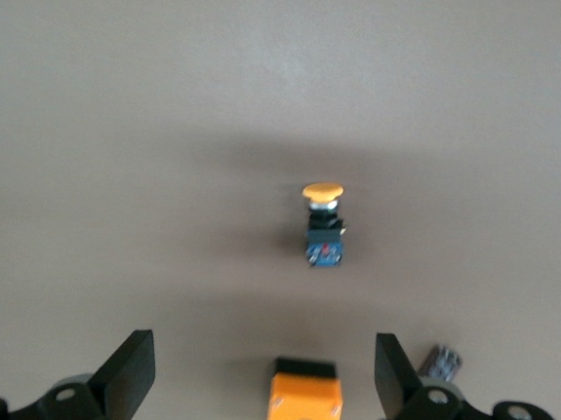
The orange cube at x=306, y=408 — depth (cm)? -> 38.6 cm
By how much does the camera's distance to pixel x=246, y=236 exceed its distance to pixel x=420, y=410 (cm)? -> 30.4 cm
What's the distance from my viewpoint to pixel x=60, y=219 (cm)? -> 40.8 cm
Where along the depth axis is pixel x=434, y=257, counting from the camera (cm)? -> 39.8 cm
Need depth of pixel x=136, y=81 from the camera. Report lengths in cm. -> 36.6 cm
